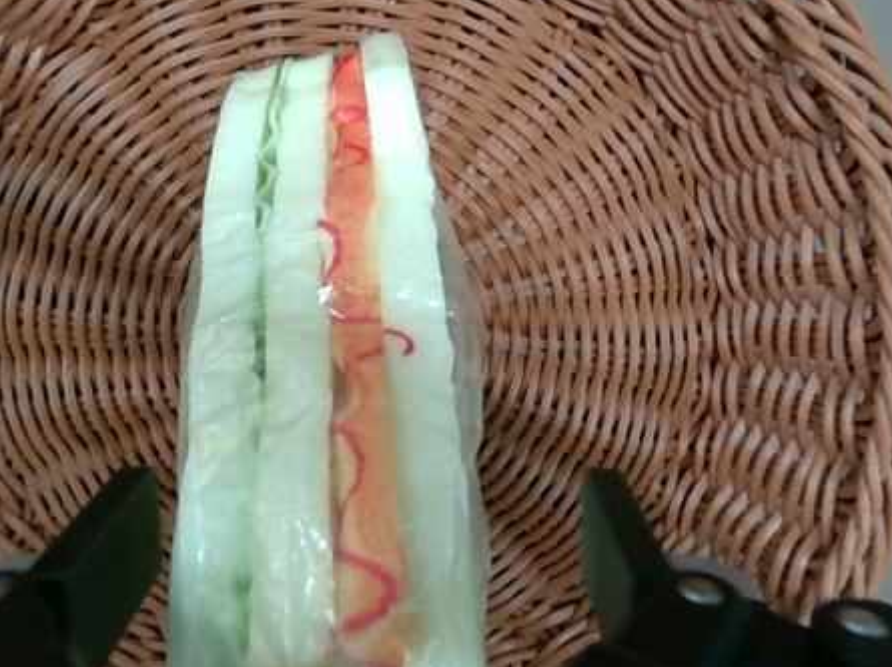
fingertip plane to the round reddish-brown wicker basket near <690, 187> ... 6.9cm
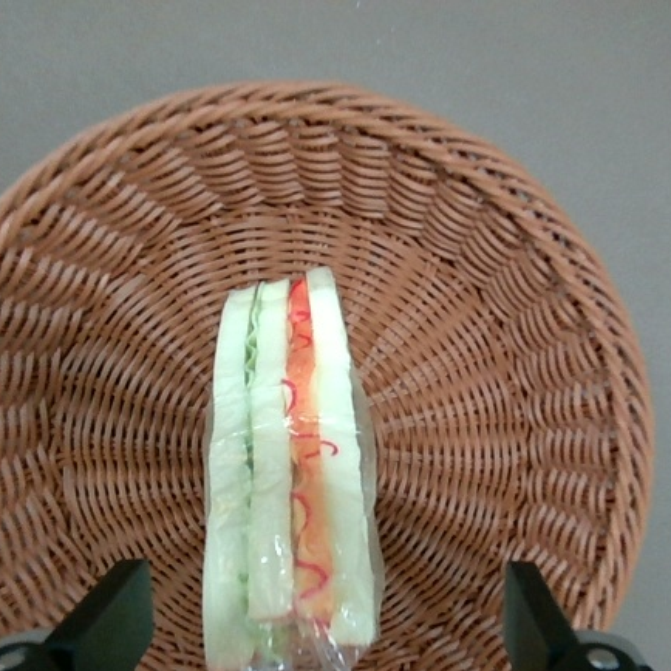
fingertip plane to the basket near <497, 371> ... 12.1cm
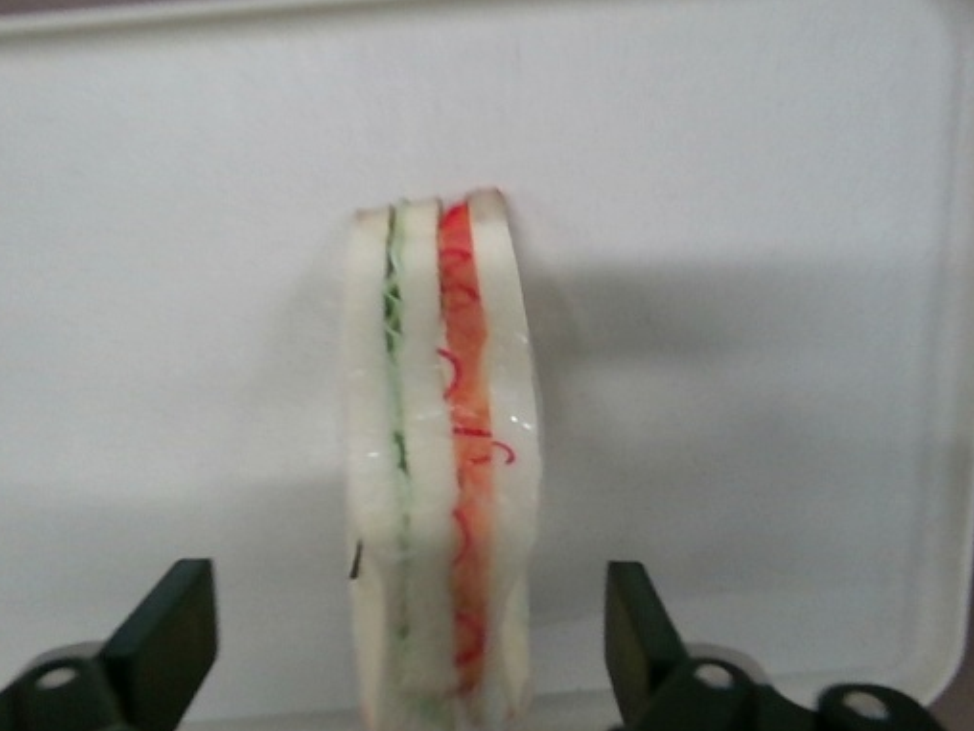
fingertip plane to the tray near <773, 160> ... 8.1cm
